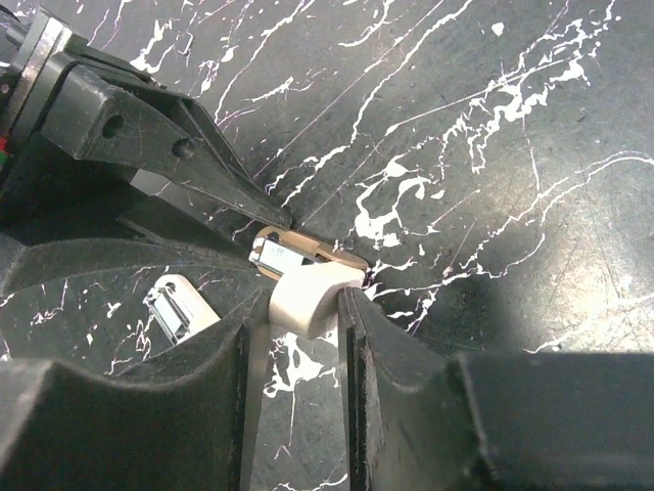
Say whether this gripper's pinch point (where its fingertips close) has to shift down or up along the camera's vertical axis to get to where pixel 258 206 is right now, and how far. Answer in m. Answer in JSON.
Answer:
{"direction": "up", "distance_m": 0.037}

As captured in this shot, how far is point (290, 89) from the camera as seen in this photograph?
0.712 feet

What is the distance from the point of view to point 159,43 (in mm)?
257

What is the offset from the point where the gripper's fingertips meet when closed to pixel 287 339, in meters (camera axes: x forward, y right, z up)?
(0.070, -0.014, -0.032)

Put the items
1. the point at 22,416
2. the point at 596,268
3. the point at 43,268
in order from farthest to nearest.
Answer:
1. the point at 596,268
2. the point at 43,268
3. the point at 22,416

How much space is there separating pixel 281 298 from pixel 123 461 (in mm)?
90

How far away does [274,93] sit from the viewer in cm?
22.1

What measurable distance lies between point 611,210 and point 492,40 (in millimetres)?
88

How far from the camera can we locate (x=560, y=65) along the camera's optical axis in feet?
0.538

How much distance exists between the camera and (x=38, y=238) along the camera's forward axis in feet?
0.407

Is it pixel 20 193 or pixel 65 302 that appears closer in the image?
pixel 20 193

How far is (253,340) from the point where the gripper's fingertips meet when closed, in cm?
3.5

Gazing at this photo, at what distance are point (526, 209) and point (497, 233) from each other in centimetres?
1.6

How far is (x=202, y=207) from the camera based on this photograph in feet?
0.798

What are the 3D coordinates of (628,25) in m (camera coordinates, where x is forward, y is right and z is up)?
(0.154, 0.117, 0.087)

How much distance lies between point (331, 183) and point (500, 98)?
0.284 ft

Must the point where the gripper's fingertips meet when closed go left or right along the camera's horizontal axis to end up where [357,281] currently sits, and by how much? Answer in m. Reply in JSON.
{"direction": "right", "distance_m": 0.020}

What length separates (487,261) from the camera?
176 mm

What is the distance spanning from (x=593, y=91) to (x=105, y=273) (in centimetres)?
30.0

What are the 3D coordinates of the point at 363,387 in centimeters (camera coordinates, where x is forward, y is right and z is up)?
(9.7, 0.9, -3.3)

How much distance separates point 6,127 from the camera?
0.112 meters

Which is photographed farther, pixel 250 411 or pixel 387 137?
pixel 387 137

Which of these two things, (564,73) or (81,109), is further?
(564,73)

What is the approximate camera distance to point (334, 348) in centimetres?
20.7

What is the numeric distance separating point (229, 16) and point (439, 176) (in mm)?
158

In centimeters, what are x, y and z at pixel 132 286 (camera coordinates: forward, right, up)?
(27.0, -13.2, -2.5)

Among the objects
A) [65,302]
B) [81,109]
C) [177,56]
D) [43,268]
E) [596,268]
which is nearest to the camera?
[81,109]
